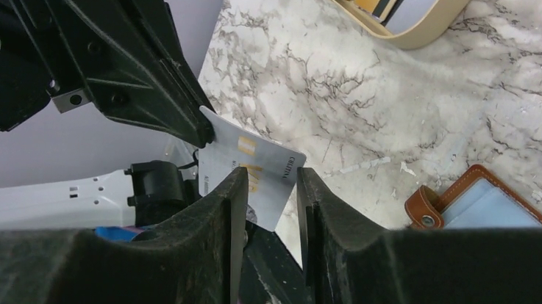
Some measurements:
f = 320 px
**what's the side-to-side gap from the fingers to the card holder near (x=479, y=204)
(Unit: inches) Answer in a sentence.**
To line the gripper up with the card holder near (x=479, y=204), it needs to move 5.6 in right.

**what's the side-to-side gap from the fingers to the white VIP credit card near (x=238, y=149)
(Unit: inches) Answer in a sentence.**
To line the gripper up with the white VIP credit card near (x=238, y=149), it needs to move 0.6 in left.

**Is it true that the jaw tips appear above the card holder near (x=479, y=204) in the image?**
Yes.

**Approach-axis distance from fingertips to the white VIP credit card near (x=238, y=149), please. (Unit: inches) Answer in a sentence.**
Measured along the approach axis, the fingertips are short of the white VIP credit card near (x=238, y=149) by 0.3 in.

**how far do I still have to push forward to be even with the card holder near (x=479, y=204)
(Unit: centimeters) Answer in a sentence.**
For the fingertips to be even with the card holder near (x=479, y=204), the arm must advance 2.1 cm.

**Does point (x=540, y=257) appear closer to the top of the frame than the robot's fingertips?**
No.

